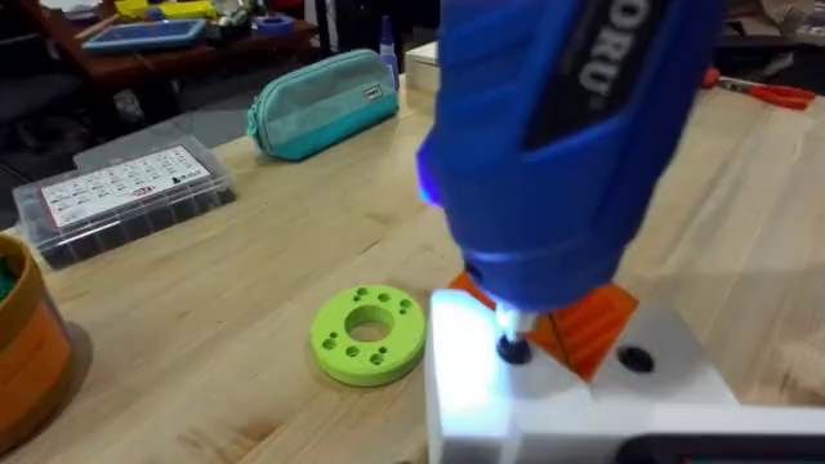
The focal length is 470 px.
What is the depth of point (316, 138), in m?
0.619
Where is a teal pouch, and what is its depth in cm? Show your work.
Location: (333, 97)
Opposite edges: (302, 69), (338, 140)
Span in pixels = sqrt((338 - 302)**2 + (140 - 69)**2) = 80 px
Physical span ~ 10.0 cm
Distance from the camera = focal length * physical span / span in pixels = 470 * 10.0 / 80 = 58.8 cm
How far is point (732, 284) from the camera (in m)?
0.419
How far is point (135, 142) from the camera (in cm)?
132.6
